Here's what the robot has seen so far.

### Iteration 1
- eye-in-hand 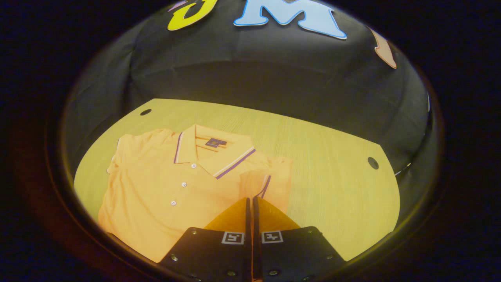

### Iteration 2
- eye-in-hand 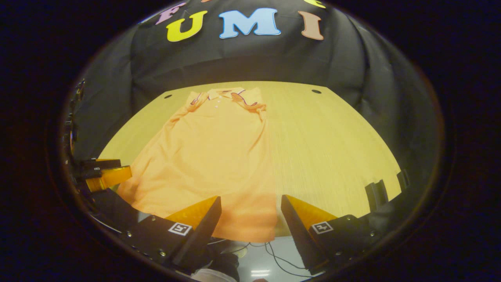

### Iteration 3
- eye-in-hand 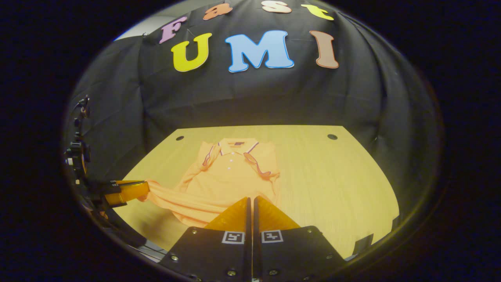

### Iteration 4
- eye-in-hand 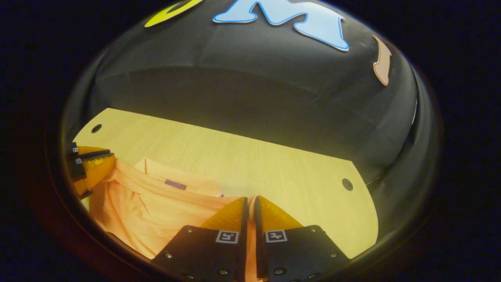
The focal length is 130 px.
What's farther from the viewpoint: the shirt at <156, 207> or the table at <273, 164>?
table
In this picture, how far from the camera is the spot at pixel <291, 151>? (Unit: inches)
13.2
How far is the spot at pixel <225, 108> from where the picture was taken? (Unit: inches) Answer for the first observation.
15.4
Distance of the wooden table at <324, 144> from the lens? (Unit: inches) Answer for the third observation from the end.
10.4
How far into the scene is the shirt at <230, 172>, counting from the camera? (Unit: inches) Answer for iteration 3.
15.5
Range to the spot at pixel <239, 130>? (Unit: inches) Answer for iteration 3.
26.4
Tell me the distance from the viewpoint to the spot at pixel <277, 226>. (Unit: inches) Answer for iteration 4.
3.1
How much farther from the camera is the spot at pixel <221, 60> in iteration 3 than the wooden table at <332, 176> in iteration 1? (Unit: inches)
12.7
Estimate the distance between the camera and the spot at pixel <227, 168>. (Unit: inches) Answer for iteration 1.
8.4
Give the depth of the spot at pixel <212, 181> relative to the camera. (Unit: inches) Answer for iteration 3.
14.3
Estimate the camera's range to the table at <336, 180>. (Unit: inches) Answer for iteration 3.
12.0
